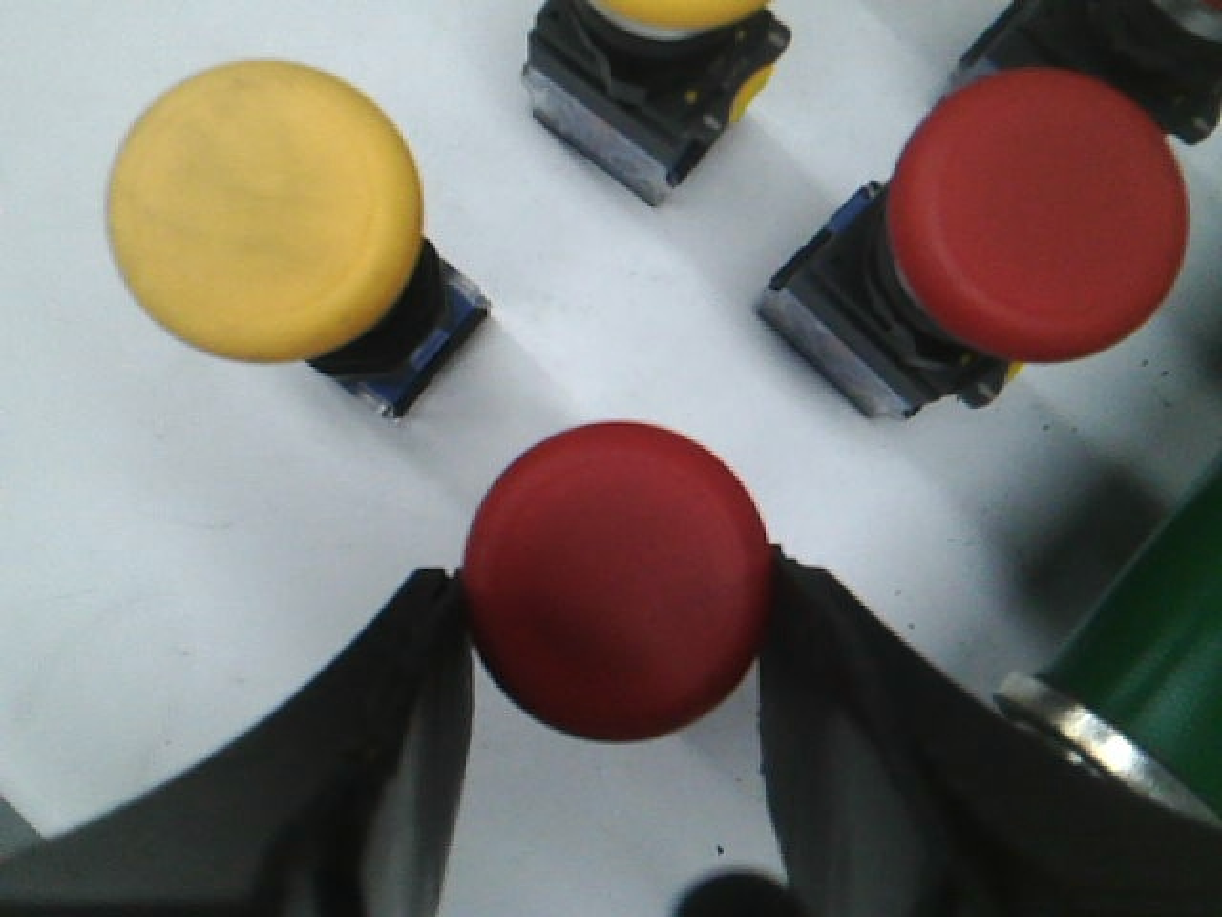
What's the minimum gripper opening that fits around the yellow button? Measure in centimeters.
~3.8 cm.
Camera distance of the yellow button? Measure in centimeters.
~11.5 cm.
